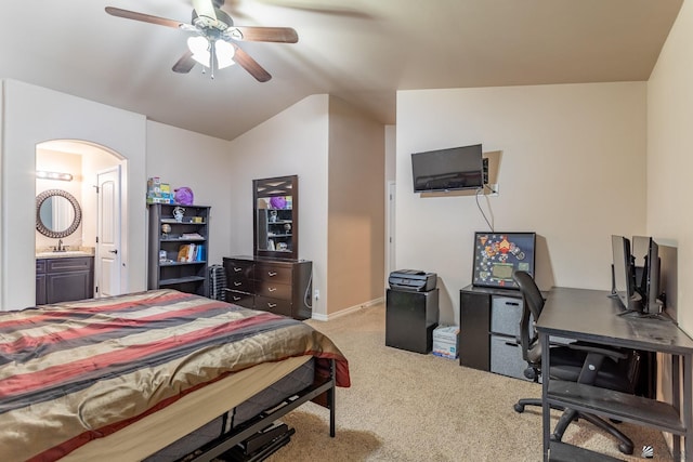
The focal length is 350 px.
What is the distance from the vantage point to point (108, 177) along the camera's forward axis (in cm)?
472

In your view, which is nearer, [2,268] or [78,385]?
[78,385]

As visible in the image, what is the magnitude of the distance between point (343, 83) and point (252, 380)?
3.42 m

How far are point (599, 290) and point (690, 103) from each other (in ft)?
5.64

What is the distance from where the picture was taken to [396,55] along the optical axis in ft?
10.0

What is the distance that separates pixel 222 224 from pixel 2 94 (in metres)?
2.87

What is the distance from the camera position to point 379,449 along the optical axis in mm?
1930

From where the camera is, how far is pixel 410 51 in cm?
293

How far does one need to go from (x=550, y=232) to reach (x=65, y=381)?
3.47 meters

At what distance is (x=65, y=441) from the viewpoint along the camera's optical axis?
1022 mm

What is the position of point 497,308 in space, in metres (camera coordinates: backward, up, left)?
(-3.00, -0.67, -1.30)

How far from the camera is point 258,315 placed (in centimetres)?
213

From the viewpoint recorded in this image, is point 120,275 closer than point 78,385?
No

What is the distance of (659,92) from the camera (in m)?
2.39

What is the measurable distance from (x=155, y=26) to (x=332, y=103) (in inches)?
85.2

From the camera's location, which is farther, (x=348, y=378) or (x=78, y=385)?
(x=348, y=378)

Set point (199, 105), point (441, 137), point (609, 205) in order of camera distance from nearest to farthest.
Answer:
1. point (609, 205)
2. point (441, 137)
3. point (199, 105)

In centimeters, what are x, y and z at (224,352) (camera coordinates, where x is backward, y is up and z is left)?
(-156, -54, 54)

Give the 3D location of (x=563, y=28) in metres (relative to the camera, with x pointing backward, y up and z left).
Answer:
(-2.31, 1.34, -1.44)

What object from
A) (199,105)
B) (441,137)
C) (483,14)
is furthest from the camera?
(199,105)

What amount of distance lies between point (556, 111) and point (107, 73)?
14.2 ft

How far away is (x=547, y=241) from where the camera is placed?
316 centimetres

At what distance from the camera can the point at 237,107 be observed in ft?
15.0
